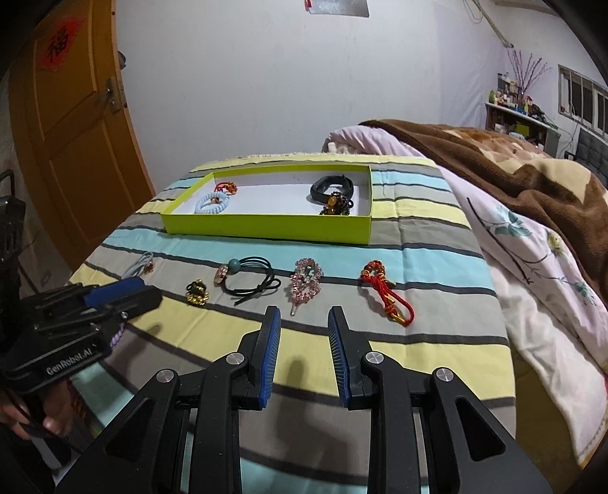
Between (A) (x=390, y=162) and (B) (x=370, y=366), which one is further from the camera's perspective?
(A) (x=390, y=162)

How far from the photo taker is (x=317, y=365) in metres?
0.146

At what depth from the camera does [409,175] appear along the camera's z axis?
34.9cm

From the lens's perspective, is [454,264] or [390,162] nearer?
[454,264]

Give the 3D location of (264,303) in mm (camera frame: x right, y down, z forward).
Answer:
(-32, 41, 193)

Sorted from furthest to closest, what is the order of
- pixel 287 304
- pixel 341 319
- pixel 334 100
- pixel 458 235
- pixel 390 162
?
pixel 334 100, pixel 390 162, pixel 458 235, pixel 287 304, pixel 341 319

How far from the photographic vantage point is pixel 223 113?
1.100 meters

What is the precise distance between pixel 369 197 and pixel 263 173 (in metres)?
0.186

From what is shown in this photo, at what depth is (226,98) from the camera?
1047mm

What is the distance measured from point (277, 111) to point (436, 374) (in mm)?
1424

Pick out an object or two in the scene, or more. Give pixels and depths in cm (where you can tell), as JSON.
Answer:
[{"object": "sparkly pink clip", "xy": [306, 279], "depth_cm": 19.9}, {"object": "orange door", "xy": [72, 144]}, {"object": "brown blanket", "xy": [513, 160]}, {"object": "red cord knot", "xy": [386, 291]}, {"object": "purple coil hair tie", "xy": [117, 335]}]

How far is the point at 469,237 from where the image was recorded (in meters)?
0.219

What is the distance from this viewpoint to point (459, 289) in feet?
0.561

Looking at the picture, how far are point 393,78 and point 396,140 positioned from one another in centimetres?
108.2

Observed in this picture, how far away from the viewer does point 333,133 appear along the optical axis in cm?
73.1

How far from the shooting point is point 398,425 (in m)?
0.047

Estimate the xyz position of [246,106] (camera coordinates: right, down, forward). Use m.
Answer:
(-0.321, -0.846, 1.106)

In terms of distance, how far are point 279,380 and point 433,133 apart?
0.770 meters
